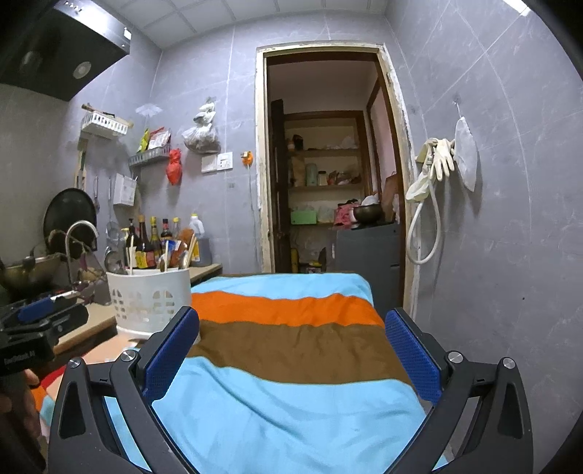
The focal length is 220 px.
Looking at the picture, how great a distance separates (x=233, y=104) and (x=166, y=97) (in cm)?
51.1

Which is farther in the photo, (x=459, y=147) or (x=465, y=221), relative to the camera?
(x=465, y=221)

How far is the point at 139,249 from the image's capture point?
2.991 ft

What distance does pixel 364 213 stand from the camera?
1.495 metres

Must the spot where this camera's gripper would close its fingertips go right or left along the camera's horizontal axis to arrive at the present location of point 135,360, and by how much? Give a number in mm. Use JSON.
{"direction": "left", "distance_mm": 57}

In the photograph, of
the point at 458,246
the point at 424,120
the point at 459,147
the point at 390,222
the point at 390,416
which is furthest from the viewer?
the point at 390,222

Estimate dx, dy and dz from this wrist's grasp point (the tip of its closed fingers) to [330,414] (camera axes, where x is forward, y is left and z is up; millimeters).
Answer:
(52, -42, -141)

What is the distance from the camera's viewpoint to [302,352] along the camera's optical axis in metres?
0.306

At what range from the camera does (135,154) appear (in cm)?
102.7

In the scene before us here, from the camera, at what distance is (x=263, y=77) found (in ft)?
3.217

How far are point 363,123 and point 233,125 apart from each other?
163.5 centimetres

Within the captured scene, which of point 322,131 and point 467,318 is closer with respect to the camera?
point 467,318

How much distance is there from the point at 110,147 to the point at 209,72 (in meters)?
0.718

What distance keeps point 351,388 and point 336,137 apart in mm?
2467

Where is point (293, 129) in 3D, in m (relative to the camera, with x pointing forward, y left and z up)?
(2.284, -0.047, 1.273)

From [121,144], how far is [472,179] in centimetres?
163.6

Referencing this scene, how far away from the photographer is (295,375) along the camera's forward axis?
253mm

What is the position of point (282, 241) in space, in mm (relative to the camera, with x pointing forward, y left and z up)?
(1851, 59, 18)

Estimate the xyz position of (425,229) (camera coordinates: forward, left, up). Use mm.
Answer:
(933, -655, 68)

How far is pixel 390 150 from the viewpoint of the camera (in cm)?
155.1

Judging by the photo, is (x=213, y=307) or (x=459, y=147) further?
(x=459, y=147)

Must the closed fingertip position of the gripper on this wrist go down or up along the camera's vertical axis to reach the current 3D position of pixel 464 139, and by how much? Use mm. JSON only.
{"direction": "up", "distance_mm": 398}

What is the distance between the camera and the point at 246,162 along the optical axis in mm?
1013

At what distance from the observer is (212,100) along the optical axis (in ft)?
3.308

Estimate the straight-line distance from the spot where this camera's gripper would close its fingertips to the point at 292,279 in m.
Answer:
0.539

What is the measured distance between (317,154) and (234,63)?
1.446 m

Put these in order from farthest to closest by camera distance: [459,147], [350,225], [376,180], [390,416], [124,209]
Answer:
1. [376,180]
2. [350,225]
3. [124,209]
4. [459,147]
5. [390,416]
